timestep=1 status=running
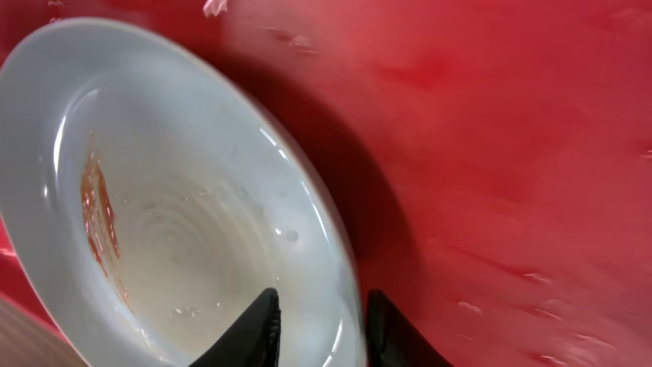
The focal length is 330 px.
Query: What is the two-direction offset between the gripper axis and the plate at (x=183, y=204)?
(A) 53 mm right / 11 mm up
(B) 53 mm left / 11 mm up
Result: (B) 53 mm left / 11 mm up
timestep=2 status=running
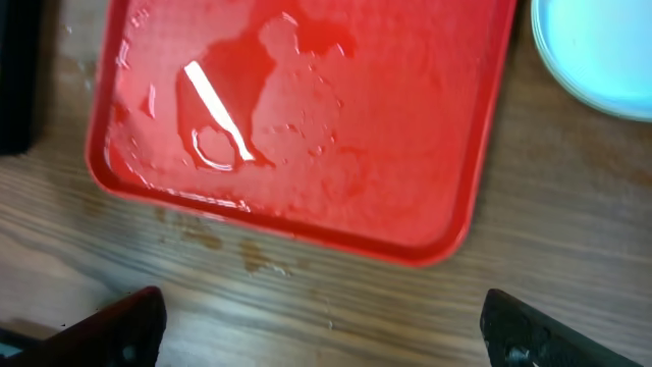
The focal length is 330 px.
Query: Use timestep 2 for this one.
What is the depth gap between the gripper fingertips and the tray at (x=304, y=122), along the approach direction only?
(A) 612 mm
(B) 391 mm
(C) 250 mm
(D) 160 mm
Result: (C) 250 mm
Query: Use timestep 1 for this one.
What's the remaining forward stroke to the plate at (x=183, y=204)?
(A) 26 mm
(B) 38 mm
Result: (B) 38 mm
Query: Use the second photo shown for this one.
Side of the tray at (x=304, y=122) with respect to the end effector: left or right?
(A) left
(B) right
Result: (A) left
